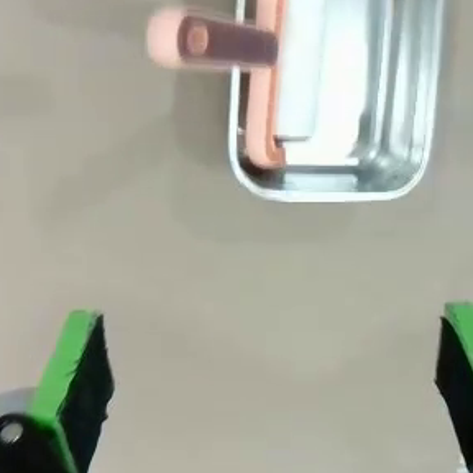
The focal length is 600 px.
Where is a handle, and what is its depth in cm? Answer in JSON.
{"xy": [184, 36], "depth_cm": 23.4}
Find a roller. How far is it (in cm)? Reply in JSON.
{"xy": [278, 48], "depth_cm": 32.7}
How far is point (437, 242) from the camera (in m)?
0.443
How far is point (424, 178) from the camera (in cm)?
43.1
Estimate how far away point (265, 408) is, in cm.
43.5
